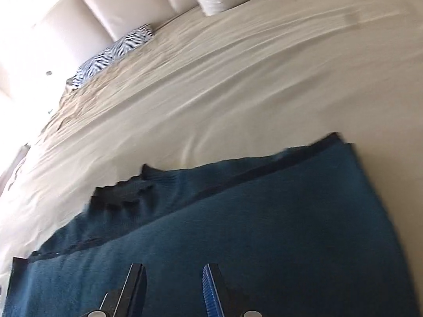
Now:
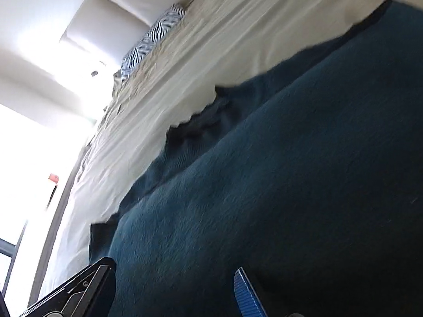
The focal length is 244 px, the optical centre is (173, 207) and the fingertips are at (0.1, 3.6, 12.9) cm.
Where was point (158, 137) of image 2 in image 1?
[87, 188]
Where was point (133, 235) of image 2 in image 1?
[50, 291]
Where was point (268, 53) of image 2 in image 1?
[202, 140]
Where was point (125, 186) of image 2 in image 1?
[50, 225]
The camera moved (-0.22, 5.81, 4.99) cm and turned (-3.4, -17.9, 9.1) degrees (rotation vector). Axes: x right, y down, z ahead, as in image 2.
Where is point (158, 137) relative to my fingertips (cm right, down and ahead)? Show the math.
Same point in image 1: (87, 188)
Lens distortion: small
Corrected for the turn = (87, 188) rotated by (3.4, 17.9, -9.1) degrees = (163, 182)
Parallax in y = 182 - 137 = 45 px
Pixels from centre = 182 - 207 = -25 px
Depth = (focal length * move down - pixels from centre * move ahead) / parallax = (244 * 5.81 - (-25) * 4.99) / 45 = (1417.64 - (-124.75)) / 45 = 1542.39 / 45 = 34.3 cm
Right of the camera ≈ -2.2 cm
Down from the camera ≈ -10.1 cm
From the fingertips = (right, down, depth) - fingertips = (-2.2, -10.1, 34.3) - (0.1, 3.6, 12.9) = (-2.3, -13.7, 21.4) cm
Between the fingers? no
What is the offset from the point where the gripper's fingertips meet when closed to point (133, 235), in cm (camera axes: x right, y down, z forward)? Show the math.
Same point in image 1: (50, 291)
Lens distortion: too large to triangulate
Depth ≈ 24.3 cm
Right of the camera = (x - centre x) * depth / focal length = (133 - 173) * 24.3 / 244 = -4.0 cm
Down from the camera = (y - centre y) * depth / focal length = (235 - 207) * 24.3 / 244 = 2.8 cm
From the fingertips = (right, down, depth) - fingertips = (-4.0, 2.8, 24.3) - (0.1, 3.6, 12.9) = (-4.1, -0.8, 11.4) cm
Between the fingers? no
